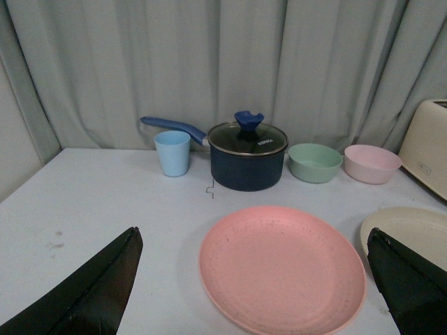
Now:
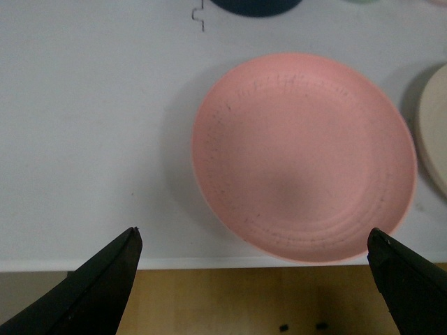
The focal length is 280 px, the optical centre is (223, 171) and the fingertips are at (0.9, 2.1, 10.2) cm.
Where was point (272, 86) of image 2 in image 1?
[257, 227]
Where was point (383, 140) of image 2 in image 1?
[341, 260]
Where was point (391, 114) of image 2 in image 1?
[344, 243]
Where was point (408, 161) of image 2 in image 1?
[360, 271]
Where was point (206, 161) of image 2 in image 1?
[209, 271]
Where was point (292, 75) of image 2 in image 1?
[271, 220]
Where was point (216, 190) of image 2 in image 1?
[215, 291]
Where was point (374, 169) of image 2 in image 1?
[338, 280]
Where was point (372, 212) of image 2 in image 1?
[340, 310]
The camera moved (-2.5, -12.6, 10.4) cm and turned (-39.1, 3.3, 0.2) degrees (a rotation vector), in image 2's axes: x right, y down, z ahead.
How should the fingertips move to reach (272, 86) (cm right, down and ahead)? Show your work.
Same point in image 1: (257, 227)
Lens distortion: small
With the camera's turn undone = (257, 227) rotated by (39.1, -3.3, -0.2) degrees = (243, 24)
Parallax in y = 24 - 86 = -62 px
Pixels from centre = 24 - 171 = -147 px
Depth = (focal length · move down - pixels from centre · move ahead) / parallax = (280 · (-12.6) - (-147) · 10.4) / (-62) = (-3528 - (-1528.8)) / (-62) = -1999.2 / (-62) = 32.2 cm
Right of the camera = (x - centre x) · depth / focal length = (272 - 223) · 32.2 / 280 = 5.6 cm
Down from the camera = (y - centre y) · depth / focal length = (86 - 171) · 32.2 / 280 = -9.8 cm
Offset = (right, down, depth) - fingertips = (5.6, -9.8, 32.2) - (0.9, 2.1, 10.2) = (4.7, -11.9, 22.0) cm
Between the fingers? no
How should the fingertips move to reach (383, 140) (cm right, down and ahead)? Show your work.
Same point in image 1: (341, 260)
Lens distortion: small
With the camera's turn undone = (341, 260) rotated by (39.1, -3.3, -0.2) degrees = (325, 61)
Parallax in y = 61 - 140 = -79 px
Pixels from centre = 61 - 171 = -110 px
Depth = (focal length · move down - pixels from centre · move ahead) / parallax = (280 · (-12.6) - (-110) · 10.4) / (-79) = (-3528 - (-1144)) / (-79) = -2384 / (-79) = 30.2 cm
Right of the camera ≈ 17.5 cm
Down from the camera ≈ -3.4 cm
Offset = (right, down, depth) - fingertips = (17.5, -3.4, 30.2) - (0.9, 2.1, 10.2) = (16.6, -5.5, 20.0) cm
Between the fingers? no
